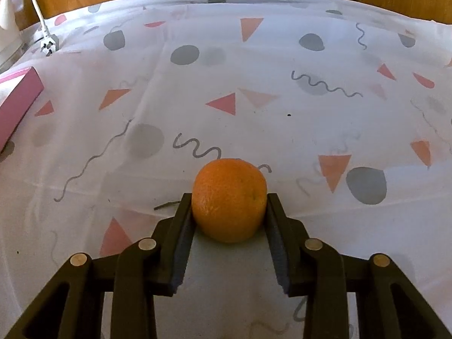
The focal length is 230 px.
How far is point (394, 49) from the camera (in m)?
0.221
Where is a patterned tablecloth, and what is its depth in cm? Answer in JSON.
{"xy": [272, 85], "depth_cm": 19.3}
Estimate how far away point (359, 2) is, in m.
0.321
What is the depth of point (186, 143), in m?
0.155
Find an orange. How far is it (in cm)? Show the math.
Location: (229, 199)
Endpoints: (225, 243), (232, 158)
Apparent size = √((232 − 225)² + (243 − 158)²) = 85 px
Actual size ≈ 4.0 cm
Distance = focal length × actual size / apparent size = 230 × 4.0 / 85 = 10.8 cm
